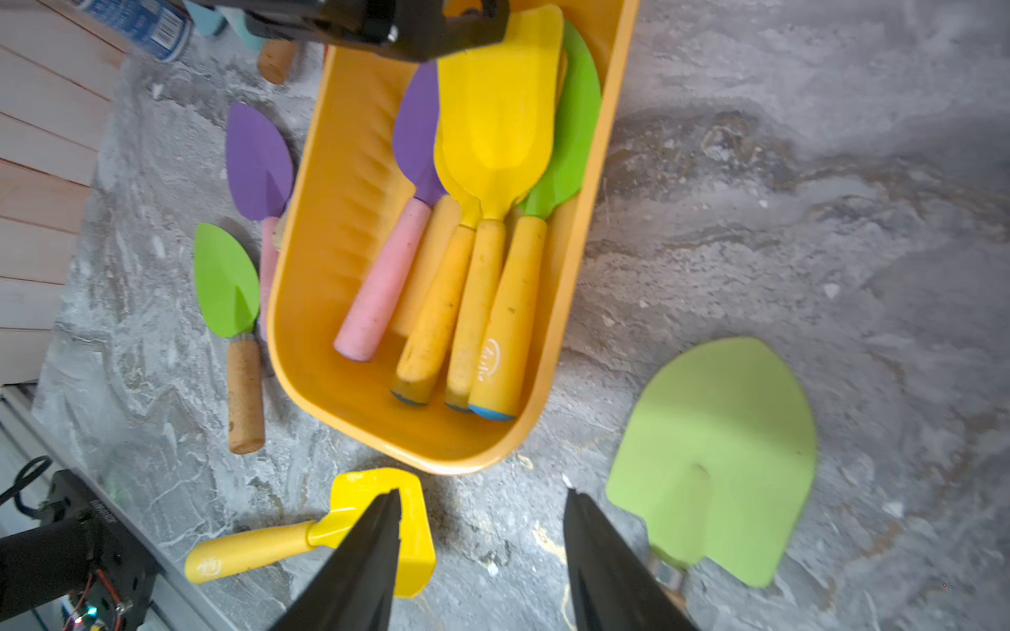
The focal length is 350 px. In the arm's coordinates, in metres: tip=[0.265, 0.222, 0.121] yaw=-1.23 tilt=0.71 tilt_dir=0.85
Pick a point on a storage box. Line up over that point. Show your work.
Storage box: at (352, 189)
Spot straight below the gripper: (564, 437)
Offset right in the image ~ -0.121 m
Offset up in the image ~ 0.138 m
Image right, in the arm's axes = (cos(yaw), sin(yaw)) = (cos(-1.23), sin(-1.23)) = (0.334, -0.942)
Image up, in the arm's axes = (-sin(yaw), cos(yaw)) = (0.942, 0.334)
Move = offset right * image right + offset up * image up = -0.121 * (0.334, -0.942) + 0.138 * (0.942, 0.334) = (0.090, 0.160) m
Target = tip + move = (0.265, 0.222) + (0.090, 0.160) = (0.355, 0.382) m
Length of the move = sqrt(0.090**2 + 0.160**2) = 0.184 m
Lined up to begin with (within 0.02 m)? 0.184 >= 0.02, so no
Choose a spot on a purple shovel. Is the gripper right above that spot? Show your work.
Purple shovel: at (370, 314)
Spot straight below the gripper: (564, 437)
Offset right in the image ~ -0.110 m
Offset up in the image ~ 0.064 m
Image right, in the arm's axes = (cos(yaw), sin(yaw)) = (cos(-1.23), sin(-1.23)) = (0.334, -0.942)
Image up, in the arm's axes = (-sin(yaw), cos(yaw)) = (0.942, 0.334)
Move = offset right * image right + offset up * image up = -0.110 * (0.334, -0.942) + 0.064 * (0.942, 0.334) = (0.024, 0.125) m
Target = tip + move = (0.265, 0.222) + (0.024, 0.125) = (0.289, 0.347) m
Length of the move = sqrt(0.024**2 + 0.125**2) = 0.127 m
Lined up (within 0.02 m)? 0.127 >= 0.02, so no
